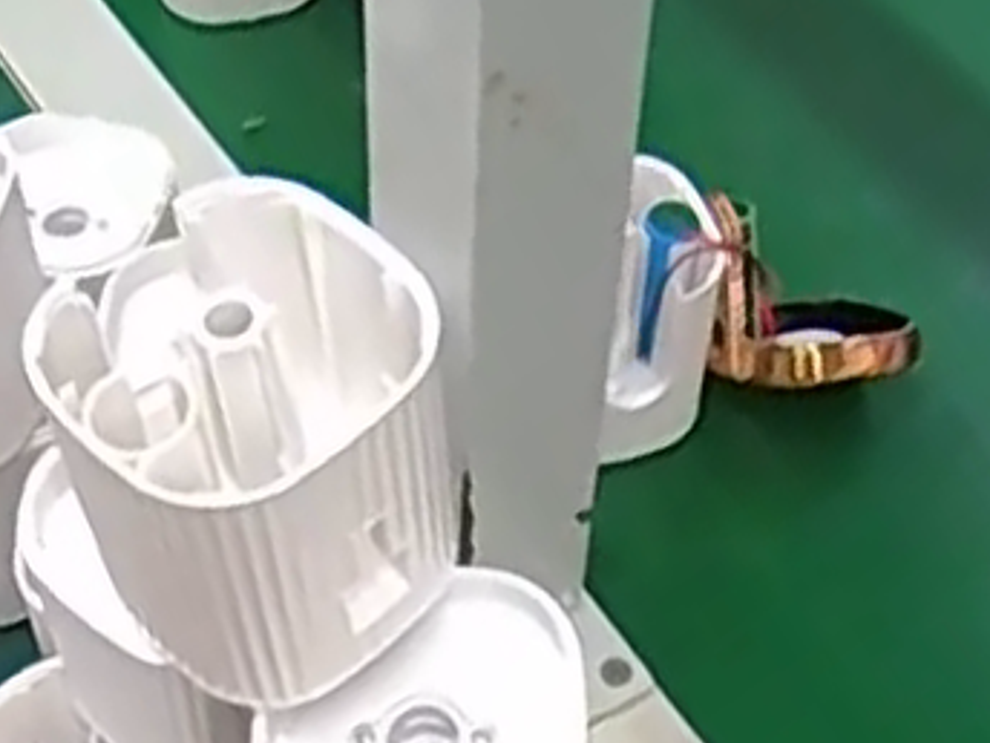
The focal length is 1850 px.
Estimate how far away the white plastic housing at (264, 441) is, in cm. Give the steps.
Edge pixels: (238, 176), (241, 706)
Real size: about 8.3 cm
Apparent size = sqrt((241 - 238)^2 + (706 - 176)^2) = 530 px
Depth = focal length * real size / apparent size = 1850 * 8.3 / 530 = 29.0 cm
